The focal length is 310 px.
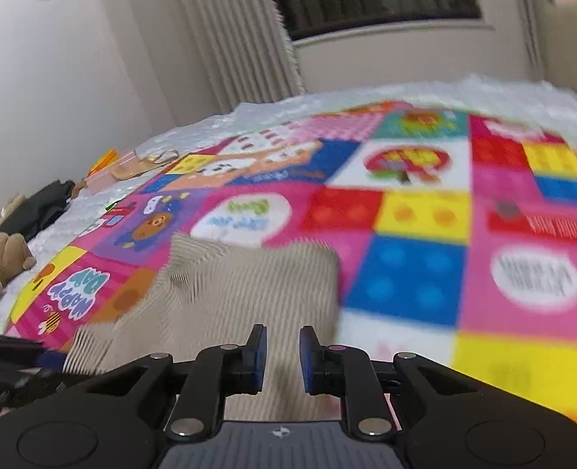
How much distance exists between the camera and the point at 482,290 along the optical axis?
0.697 ft

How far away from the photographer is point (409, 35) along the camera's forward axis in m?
1.522

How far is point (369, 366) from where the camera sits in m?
0.081

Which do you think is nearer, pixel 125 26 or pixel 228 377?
pixel 228 377

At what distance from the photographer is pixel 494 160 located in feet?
1.229

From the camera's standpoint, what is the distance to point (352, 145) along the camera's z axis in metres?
0.535

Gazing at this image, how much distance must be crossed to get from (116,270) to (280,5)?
2063 millimetres

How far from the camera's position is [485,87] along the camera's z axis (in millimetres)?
747

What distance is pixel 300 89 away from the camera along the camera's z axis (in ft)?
6.171

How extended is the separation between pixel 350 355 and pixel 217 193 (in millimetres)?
449

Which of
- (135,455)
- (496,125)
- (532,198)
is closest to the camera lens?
(135,455)

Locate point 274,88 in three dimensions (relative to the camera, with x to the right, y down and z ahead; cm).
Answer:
(-8.6, -94.7, 191.0)

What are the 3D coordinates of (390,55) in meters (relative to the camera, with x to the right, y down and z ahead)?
(0.615, -1.085, 1.637)

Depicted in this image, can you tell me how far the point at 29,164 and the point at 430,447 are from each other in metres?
1.542

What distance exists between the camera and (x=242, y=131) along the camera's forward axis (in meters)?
0.882

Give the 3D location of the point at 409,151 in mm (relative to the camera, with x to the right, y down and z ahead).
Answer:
(187, -129, 457)

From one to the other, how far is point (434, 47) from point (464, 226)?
5.903 ft

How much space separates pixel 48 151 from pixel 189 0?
1.395 meters

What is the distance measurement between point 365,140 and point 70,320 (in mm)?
553

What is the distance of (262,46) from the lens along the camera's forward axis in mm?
1764

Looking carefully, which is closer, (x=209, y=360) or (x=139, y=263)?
(x=209, y=360)

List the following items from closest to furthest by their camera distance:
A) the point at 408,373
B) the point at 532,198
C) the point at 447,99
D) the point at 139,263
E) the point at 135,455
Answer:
the point at 135,455 < the point at 408,373 < the point at 532,198 < the point at 139,263 < the point at 447,99

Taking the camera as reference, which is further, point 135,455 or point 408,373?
point 408,373
